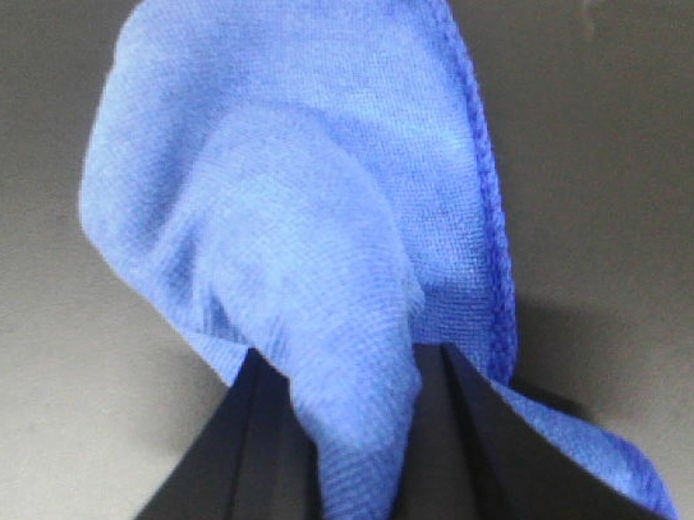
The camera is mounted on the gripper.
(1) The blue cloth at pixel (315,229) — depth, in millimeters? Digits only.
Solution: 110
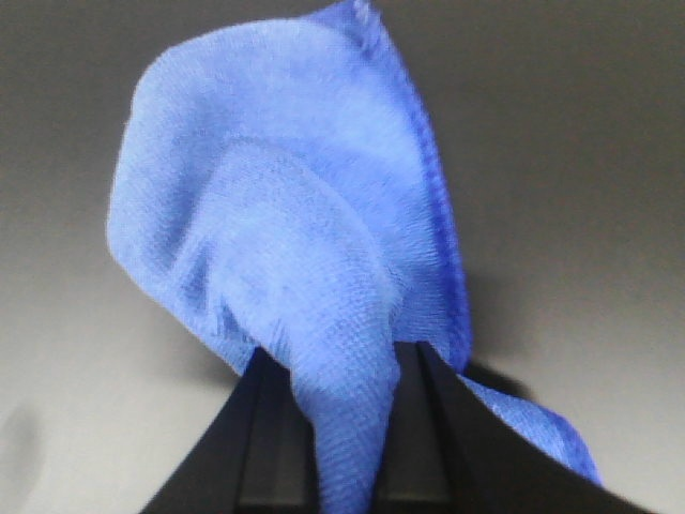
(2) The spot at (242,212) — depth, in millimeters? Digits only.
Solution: 117
